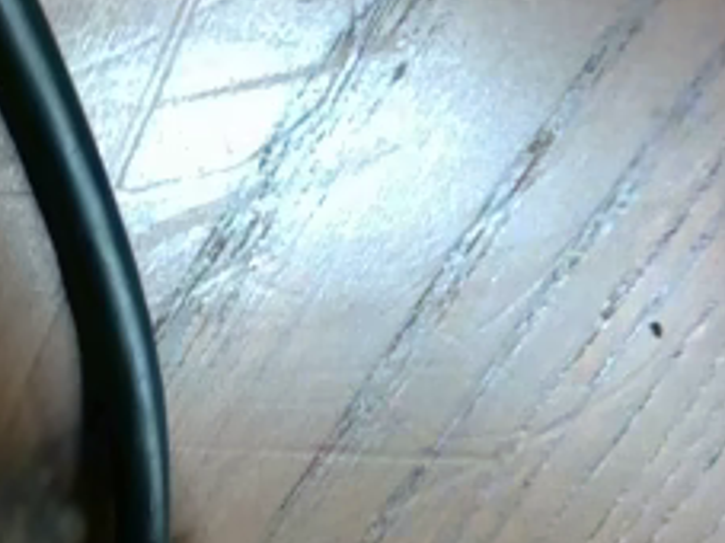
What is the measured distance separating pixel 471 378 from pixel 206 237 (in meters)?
0.032

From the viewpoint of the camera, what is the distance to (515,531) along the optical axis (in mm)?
113

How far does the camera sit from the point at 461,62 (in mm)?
84

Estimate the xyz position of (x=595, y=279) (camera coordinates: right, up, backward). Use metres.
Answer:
(0.020, -0.001, -0.102)

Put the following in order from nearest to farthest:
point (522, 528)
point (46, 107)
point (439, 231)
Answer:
point (46, 107), point (439, 231), point (522, 528)

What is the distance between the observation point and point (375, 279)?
8.9 centimetres

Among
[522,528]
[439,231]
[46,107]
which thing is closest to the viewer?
[46,107]

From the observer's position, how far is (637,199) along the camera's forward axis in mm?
100

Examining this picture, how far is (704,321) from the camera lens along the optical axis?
4.41 inches

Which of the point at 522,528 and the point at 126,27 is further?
the point at 522,528

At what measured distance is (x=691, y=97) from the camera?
9.7 centimetres

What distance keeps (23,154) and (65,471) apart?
2.8 cm

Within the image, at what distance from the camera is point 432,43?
82 millimetres

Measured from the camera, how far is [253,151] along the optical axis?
0.078 meters

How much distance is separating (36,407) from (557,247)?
0.156 ft

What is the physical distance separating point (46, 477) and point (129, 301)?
0.057 feet

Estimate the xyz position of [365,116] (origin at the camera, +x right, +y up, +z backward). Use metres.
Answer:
(0.000, 0.012, -0.082)

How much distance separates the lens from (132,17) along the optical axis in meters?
0.069

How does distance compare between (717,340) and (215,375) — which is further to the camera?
(717,340)

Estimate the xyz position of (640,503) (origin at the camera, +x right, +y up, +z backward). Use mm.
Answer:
(29, -25, -121)

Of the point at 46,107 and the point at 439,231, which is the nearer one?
the point at 46,107

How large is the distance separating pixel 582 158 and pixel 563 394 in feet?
0.081

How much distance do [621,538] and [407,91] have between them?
6.3cm
